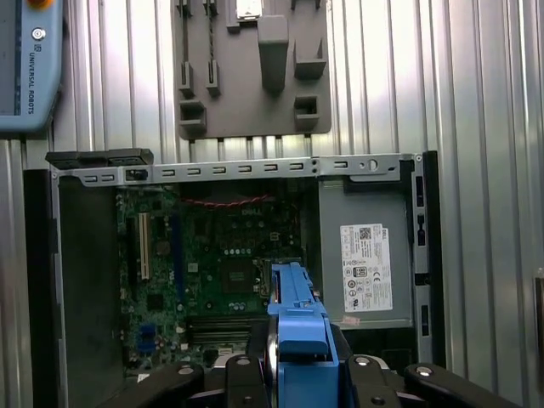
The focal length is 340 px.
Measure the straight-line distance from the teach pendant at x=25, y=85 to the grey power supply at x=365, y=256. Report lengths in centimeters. distance from the teach pendant at x=25, y=85 to the grey power supply at x=365, y=256 is roughly 47.0 centimeters
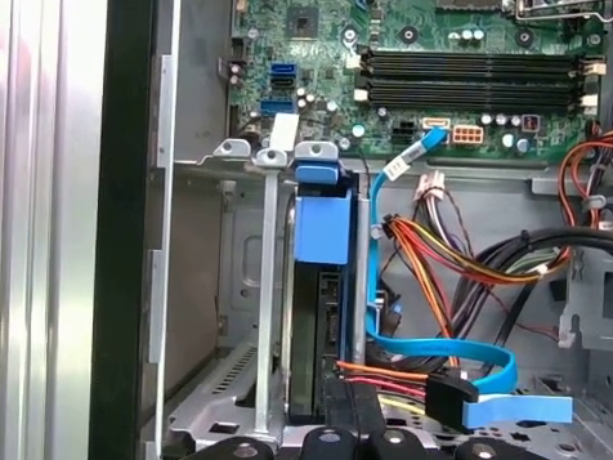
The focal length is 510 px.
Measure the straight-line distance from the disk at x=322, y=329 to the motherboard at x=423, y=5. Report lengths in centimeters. distance from the disk at x=322, y=329 to the motherboard at x=423, y=5 is roughly 23.2 centimeters
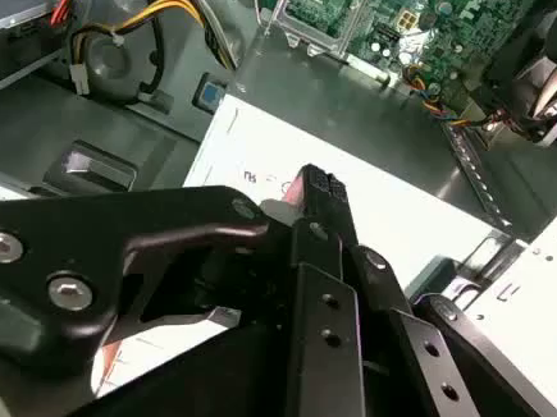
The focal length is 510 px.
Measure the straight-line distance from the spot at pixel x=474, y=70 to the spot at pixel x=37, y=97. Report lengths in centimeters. distance from the spot at pixel x=474, y=70 to the spot at pixel x=37, y=97 is roughly 27.5 centimeters
